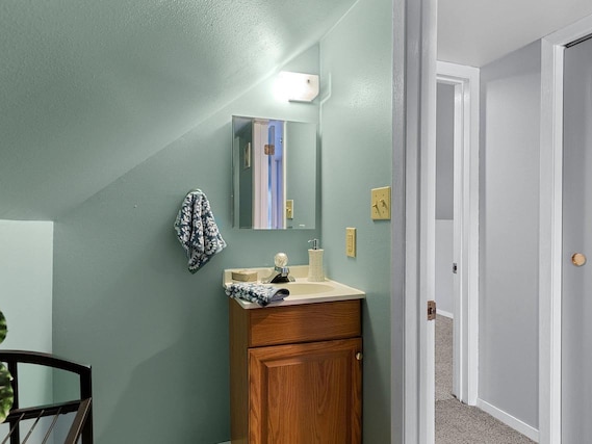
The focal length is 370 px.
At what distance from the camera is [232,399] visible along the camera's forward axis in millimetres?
1847

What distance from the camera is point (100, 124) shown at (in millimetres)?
855

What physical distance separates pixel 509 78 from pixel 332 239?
1.43 meters

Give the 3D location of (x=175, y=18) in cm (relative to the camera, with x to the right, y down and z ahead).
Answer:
(-20, -34, 61)

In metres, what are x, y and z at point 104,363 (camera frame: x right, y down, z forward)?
(-0.91, 0.67, 1.73)

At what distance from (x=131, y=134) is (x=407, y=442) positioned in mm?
1437

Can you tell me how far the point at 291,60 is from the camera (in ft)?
6.63

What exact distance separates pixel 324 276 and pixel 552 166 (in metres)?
1.31

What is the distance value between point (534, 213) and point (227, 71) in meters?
1.83

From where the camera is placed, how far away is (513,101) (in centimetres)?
215

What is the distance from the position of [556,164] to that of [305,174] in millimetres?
1298

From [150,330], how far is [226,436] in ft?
2.26

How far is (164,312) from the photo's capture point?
183 centimetres

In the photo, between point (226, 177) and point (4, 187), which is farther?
point (226, 177)

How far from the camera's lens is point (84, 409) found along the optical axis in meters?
0.65

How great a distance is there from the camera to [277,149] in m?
2.02

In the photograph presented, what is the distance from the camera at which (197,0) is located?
2.04ft

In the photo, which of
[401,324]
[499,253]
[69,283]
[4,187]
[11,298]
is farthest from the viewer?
[499,253]

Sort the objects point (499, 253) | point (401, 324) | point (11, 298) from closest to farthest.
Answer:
point (11, 298) < point (401, 324) < point (499, 253)

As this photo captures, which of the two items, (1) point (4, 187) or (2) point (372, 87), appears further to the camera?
(2) point (372, 87)

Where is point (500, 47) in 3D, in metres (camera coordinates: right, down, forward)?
(1.15, -0.99, 2.08)

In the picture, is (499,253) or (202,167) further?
(499,253)

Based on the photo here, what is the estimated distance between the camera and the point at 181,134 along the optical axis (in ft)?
5.86
